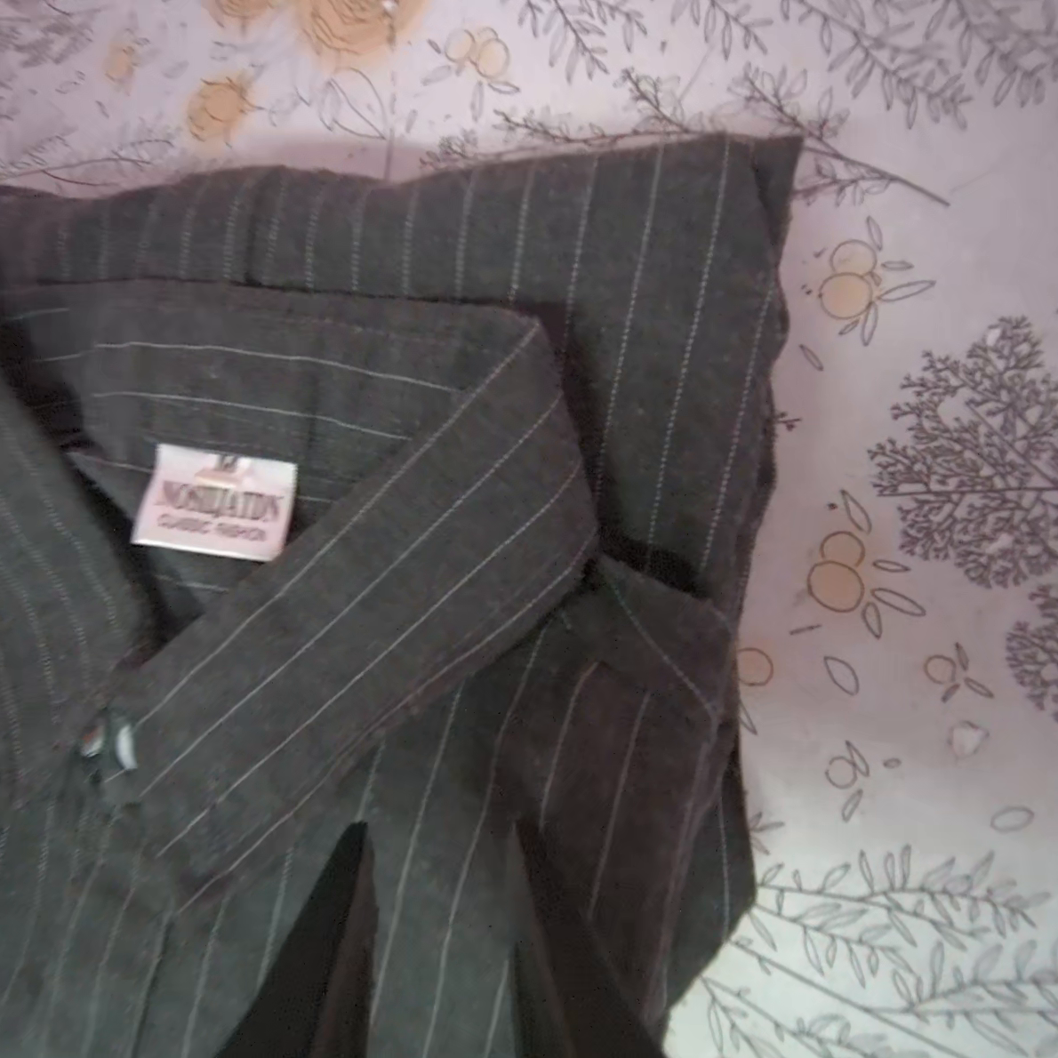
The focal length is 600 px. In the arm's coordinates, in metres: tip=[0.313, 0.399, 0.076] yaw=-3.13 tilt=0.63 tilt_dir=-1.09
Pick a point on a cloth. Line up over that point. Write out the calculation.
Cloth: at (470, 661)
Going straight down, the gripper lands at: (469, 811)
Error right in the picture ~ 0.000 m
Error up in the picture ~ 0.027 m
Picture right, in the arm's axes = (cos(yaw), sin(yaw)) = (cos(-3.13), sin(-3.13)) = (-1.000, -0.012)
Picture up, in the arm's axes = (-sin(yaw), cos(yaw)) = (0.012, -1.000)
Move = error right * picture right + error up * picture up = 0.000 * (-1.000, -0.012) + 0.027 * (0.012, -1.000) = (0.000, -0.027) m
Goal = tip + move = (0.313, 0.399) + (0.000, -0.027) = (0.313, 0.372) m
Distance to move = sqrt(0.000**2 + (-0.027)**2) = 0.027 m
Lined up to begin with (within 0.02 m)? 0.027 >= 0.02, so no
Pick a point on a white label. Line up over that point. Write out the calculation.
White label: at (215, 505)
Going straight down, the gripper lands at: (469, 811)
Error right in the picture ~ -0.057 m
Error up in the picture ~ 0.058 m
Picture right, in the arm's axes = (cos(yaw), sin(yaw)) = (cos(-3.13), sin(-3.13)) = (-1.000, -0.012)
Picture up, in the arm's axes = (-sin(yaw), cos(yaw)) = (0.012, -1.000)
Move = error right * picture right + error up * picture up = -0.057 * (-1.000, -0.012) + 0.058 * (0.012, -1.000) = (0.058, -0.057) m
Goal = tip + move = (0.313, 0.399) + (0.058, -0.057) = (0.371, 0.342) m
Distance to move = sqrt(0.058**2 + (-0.057)**2) = 0.081 m
Lined up to begin with (within 0.02 m)? 0.081 >= 0.02, so no
